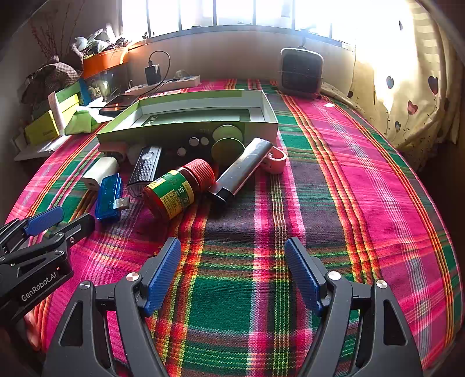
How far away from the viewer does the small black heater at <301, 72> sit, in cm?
34.3 centimetres
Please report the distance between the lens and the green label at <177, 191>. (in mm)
126 millimetres
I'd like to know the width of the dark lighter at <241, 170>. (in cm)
2.0 centimetres
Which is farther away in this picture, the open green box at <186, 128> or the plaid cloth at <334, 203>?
the open green box
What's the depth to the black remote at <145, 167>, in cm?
15.3 centimetres
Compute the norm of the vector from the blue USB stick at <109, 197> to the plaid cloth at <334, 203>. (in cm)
21.0 centimetres
